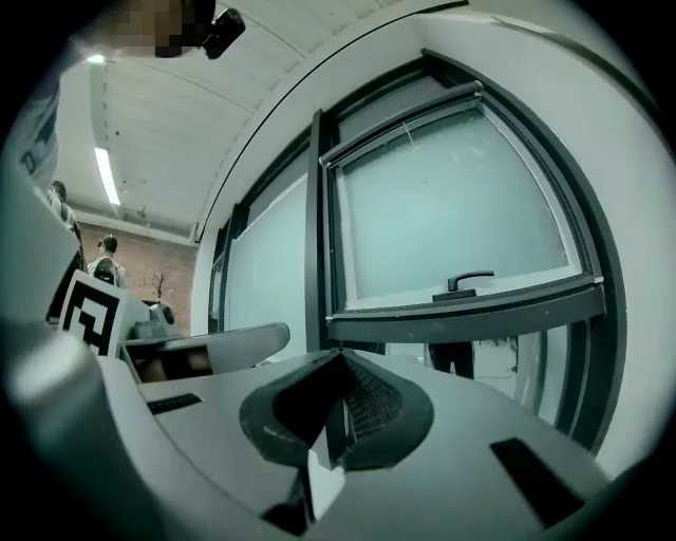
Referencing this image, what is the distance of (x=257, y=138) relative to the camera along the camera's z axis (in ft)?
3.659

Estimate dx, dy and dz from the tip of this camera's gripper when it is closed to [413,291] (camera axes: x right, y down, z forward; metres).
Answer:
(0.236, 0.009, 0.369)

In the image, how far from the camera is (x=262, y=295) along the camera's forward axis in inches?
41.46

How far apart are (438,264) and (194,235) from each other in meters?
3.908

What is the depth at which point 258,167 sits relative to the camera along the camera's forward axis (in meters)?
1.417

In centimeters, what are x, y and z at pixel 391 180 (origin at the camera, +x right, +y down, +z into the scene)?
(20.6, -37.0, 58.2)

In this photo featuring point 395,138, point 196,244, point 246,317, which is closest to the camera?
point 395,138

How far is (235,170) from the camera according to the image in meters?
1.395

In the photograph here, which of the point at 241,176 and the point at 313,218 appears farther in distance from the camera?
the point at 241,176

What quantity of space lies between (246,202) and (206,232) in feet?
3.785

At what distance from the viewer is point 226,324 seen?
4.927ft

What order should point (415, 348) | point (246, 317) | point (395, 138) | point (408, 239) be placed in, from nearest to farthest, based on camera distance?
point (415, 348), point (408, 239), point (395, 138), point (246, 317)

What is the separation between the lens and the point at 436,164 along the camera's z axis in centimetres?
47.0

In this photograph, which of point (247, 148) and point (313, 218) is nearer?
point (313, 218)

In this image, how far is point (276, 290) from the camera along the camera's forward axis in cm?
94.1

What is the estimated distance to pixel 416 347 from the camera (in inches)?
16.98

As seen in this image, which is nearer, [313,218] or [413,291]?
[413,291]

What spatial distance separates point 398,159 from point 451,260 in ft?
1.566

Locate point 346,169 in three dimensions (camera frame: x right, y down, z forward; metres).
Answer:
(0.033, -0.527, 0.746)

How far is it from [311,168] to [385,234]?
0.547 metres

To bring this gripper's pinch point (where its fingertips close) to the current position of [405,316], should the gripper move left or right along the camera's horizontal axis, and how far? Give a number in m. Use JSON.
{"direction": "right", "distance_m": 0.188}

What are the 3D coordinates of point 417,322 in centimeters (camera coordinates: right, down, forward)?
(20.8, 13.9, 39.7)

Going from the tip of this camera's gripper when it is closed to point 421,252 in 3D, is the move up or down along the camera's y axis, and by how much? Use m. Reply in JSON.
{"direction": "up", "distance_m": 0.115}

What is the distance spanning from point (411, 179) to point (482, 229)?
315 mm

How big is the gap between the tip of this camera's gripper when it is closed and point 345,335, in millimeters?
450

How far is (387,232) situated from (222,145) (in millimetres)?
2090

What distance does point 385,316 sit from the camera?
17.93 inches
